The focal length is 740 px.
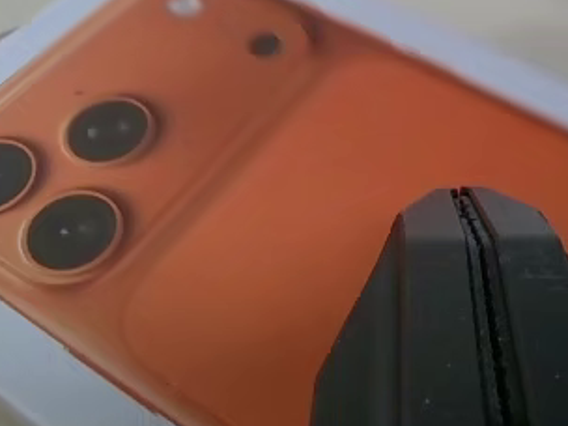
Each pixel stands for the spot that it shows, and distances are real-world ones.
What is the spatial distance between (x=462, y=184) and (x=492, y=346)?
0.224 ft

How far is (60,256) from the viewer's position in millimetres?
118

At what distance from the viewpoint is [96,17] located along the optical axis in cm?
15.1

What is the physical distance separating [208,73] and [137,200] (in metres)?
0.03

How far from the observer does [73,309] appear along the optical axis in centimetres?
11.3

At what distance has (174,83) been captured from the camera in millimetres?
134

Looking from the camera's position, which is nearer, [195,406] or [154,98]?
[195,406]

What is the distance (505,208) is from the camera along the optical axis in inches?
3.28

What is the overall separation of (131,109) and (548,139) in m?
0.07

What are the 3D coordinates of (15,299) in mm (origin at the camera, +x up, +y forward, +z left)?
(-13, 116, 39)

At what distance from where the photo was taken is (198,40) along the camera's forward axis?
13.9cm

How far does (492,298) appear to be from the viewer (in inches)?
2.71

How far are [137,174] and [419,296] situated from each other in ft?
0.23

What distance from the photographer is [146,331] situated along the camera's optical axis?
0.365 ft

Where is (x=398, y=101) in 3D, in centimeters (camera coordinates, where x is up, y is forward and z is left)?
(2.1, 13.6, -2.1)

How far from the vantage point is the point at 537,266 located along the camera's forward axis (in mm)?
71

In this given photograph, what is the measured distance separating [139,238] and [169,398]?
26 millimetres

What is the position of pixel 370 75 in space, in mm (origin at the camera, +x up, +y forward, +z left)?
(26, 136, -16)
